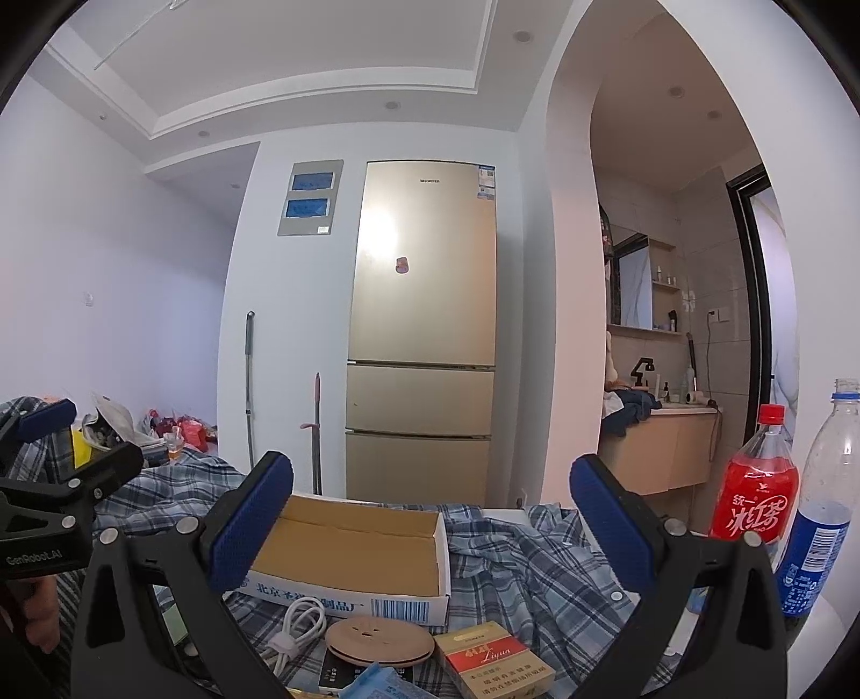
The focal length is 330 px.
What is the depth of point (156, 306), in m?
2.287
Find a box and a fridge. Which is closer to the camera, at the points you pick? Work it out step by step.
Box: pixel (380, 561), depth ≈ 33.3 cm
Fridge: pixel (422, 323), depth ≈ 116.2 cm
Compare the depths: 33.3 < 116.2
Closer to the camera: box
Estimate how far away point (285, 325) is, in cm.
167.3
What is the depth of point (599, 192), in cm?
168.7
